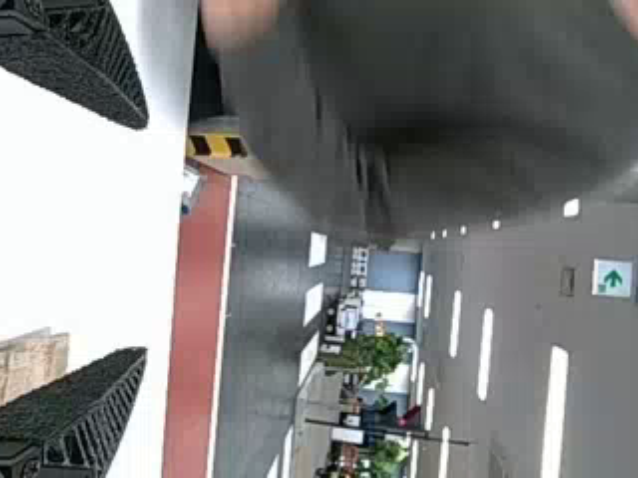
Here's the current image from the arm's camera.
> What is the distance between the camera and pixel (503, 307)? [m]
5.60 meters
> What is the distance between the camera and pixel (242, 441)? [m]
3.82 meters
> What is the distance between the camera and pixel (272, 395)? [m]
4.78 meters
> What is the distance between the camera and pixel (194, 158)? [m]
2.25 meters
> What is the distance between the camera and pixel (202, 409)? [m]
2.90 meters
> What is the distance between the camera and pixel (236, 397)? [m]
3.55 meters
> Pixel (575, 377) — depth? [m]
3.49 meters
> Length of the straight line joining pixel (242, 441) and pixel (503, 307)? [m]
3.67 meters
